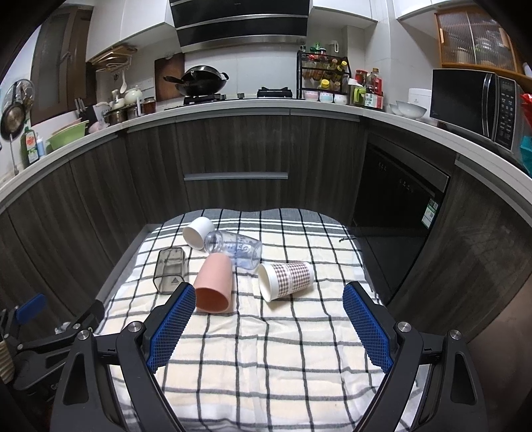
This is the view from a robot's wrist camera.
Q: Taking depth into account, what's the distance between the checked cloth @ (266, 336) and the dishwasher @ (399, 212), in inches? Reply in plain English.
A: The actual distance between the checked cloth @ (266, 336) and the dishwasher @ (399, 212) is close to 25.6 inches.
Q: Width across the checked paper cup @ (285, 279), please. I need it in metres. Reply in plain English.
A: For the checked paper cup @ (285, 279), the width is 0.060 metres.
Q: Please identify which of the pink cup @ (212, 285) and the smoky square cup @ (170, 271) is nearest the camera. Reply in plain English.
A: Of the pink cup @ (212, 285) and the smoky square cup @ (170, 271), the lower depth value goes to the pink cup.
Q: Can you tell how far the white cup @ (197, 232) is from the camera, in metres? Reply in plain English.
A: The white cup @ (197, 232) sits 0.465 metres from the camera.
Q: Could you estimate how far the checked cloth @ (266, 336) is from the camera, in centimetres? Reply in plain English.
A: The camera is separated from the checked cloth @ (266, 336) by 31.6 centimetres.
